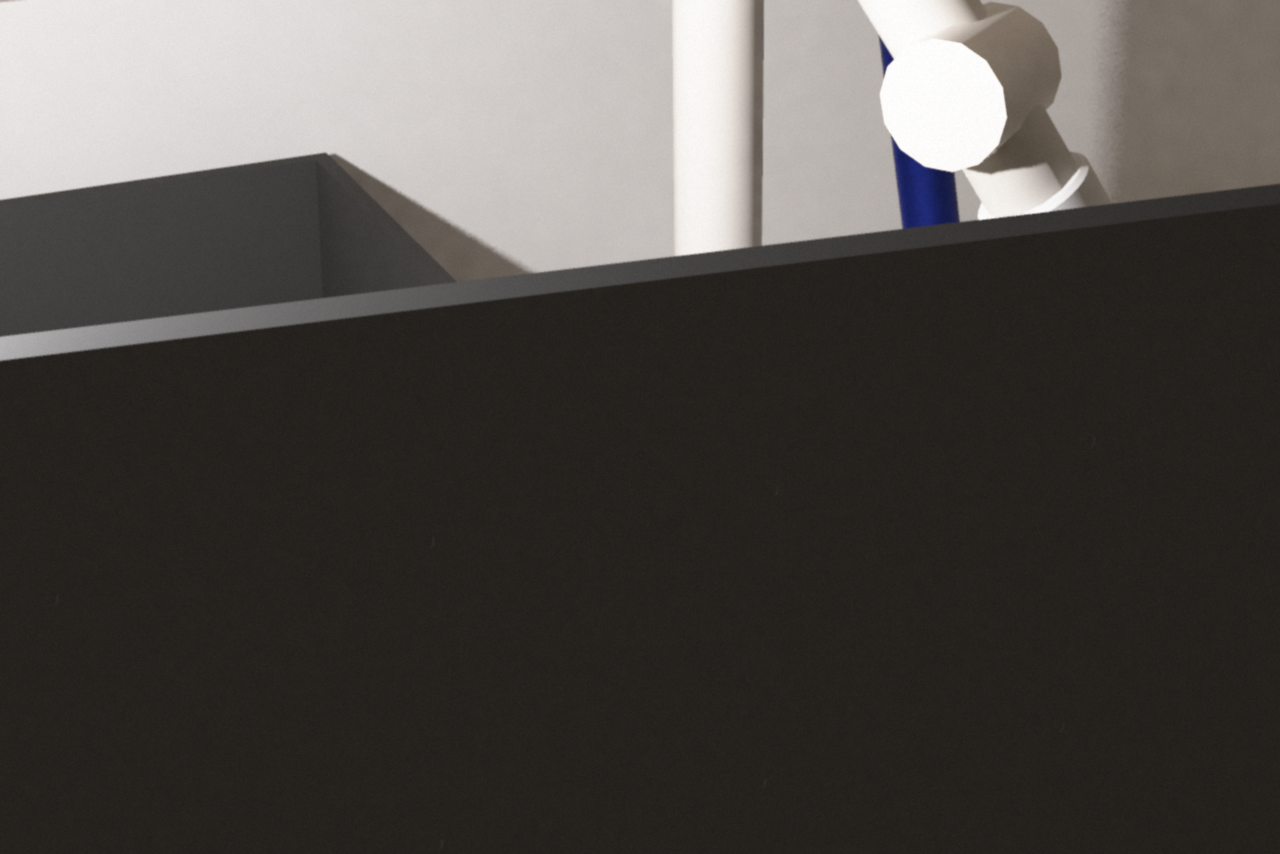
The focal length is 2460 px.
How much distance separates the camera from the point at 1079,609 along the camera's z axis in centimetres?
106.5

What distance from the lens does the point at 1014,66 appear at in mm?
1305

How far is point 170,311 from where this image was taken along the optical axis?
6.339 ft

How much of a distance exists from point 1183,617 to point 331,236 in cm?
100.1

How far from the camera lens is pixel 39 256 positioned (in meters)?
1.87

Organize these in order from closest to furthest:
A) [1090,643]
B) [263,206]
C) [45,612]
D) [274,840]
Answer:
[45,612], [274,840], [1090,643], [263,206]

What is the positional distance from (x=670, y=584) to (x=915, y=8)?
46.6 cm

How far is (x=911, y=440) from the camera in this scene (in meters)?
1.00

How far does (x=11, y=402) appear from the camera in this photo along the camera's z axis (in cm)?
86.4

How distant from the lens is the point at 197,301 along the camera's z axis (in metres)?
1.94

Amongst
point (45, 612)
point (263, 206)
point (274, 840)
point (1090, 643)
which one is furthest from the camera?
point (263, 206)

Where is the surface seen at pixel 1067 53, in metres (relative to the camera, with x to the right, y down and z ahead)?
(0.376, -0.329, 2.160)

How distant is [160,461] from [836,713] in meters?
0.32

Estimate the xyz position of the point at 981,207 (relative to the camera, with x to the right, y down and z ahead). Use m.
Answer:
(0.192, -0.123, 1.381)

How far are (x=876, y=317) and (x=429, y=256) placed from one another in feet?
2.74

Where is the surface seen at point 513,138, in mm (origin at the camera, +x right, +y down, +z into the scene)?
(-104, -238, 2024)

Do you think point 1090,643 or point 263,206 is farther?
point 263,206

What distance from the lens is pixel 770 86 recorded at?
2.08m

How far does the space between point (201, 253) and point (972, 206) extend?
700 mm

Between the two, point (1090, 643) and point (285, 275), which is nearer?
point (1090, 643)

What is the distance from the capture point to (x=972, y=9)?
1328 mm

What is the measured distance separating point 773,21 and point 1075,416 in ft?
3.58
